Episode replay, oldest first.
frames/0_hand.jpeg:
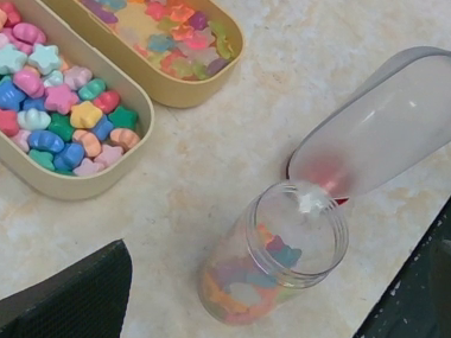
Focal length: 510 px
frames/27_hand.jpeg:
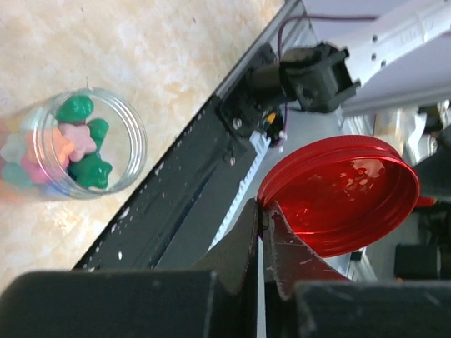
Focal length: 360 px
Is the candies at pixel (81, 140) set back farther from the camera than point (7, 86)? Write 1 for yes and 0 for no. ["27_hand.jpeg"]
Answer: 0
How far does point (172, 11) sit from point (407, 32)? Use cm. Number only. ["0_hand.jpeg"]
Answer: 30.3
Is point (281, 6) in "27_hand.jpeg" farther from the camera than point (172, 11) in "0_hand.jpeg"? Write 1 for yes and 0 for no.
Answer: 1
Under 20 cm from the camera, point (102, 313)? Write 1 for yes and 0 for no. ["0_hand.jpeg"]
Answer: 1
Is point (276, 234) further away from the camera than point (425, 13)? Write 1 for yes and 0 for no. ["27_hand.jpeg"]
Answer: 0
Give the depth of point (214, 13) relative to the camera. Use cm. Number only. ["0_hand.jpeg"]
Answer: 47.6
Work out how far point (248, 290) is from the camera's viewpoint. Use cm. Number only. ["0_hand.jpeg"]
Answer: 32.1
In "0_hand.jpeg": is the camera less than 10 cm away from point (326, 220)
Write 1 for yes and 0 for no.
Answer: 0
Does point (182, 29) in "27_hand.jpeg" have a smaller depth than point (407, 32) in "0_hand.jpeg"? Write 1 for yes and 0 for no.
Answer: 1
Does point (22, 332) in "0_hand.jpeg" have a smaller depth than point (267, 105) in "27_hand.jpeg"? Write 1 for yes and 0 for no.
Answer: 1
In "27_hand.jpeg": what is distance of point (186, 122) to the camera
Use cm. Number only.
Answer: 43.9
